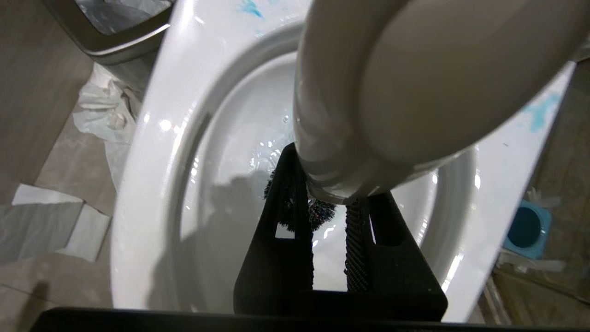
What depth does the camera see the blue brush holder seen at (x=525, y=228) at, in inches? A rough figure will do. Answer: That's 23 in.
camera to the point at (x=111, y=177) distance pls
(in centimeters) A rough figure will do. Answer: Roughly 66 cm.
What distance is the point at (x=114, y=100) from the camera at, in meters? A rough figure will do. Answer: Close to 0.63 m.
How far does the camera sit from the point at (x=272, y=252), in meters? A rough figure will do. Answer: 0.08 m.
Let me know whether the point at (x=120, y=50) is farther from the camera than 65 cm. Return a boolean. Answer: false
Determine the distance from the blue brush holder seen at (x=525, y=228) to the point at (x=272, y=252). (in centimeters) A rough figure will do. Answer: Somewhere around 69 cm.
